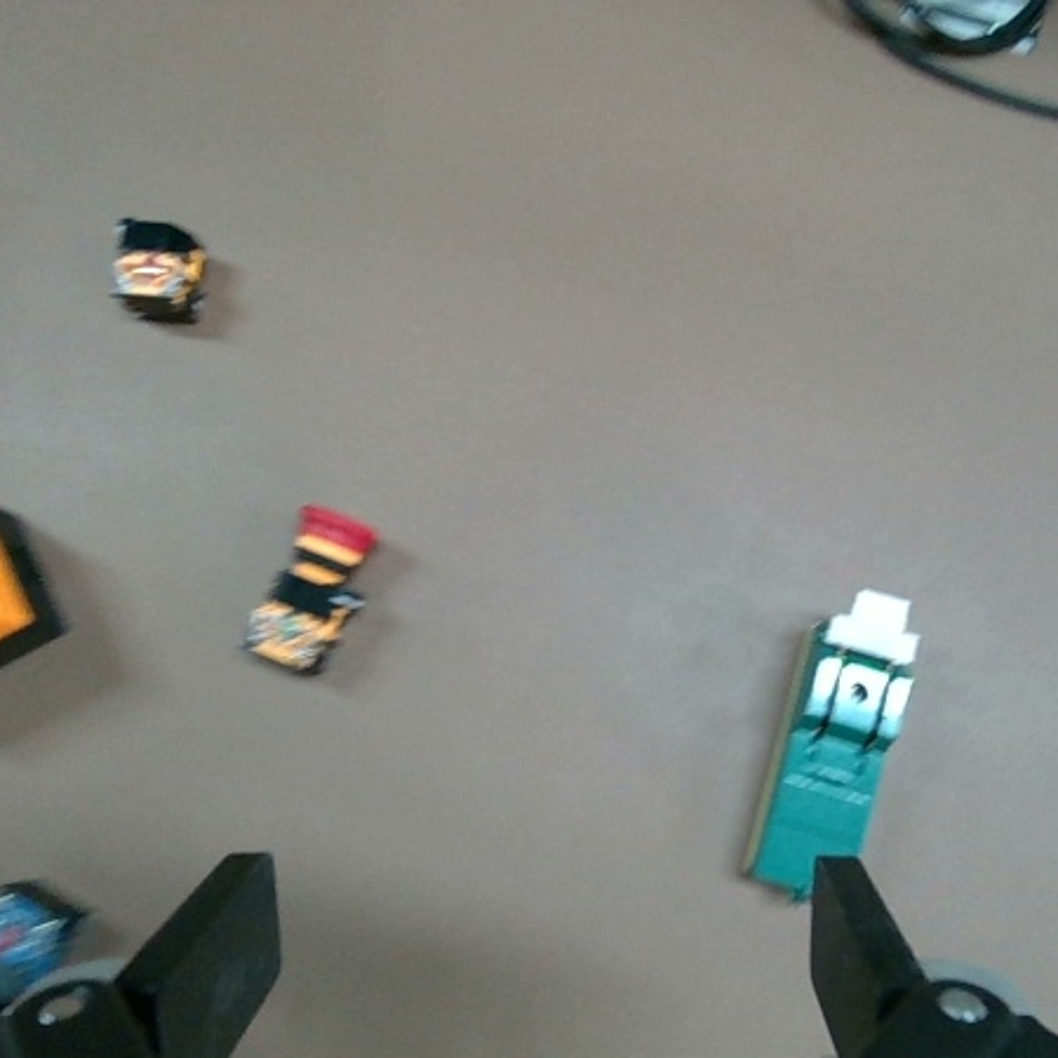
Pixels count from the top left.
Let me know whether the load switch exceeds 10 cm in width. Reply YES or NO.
NO
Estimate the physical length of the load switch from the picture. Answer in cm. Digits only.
14
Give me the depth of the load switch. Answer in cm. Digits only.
41
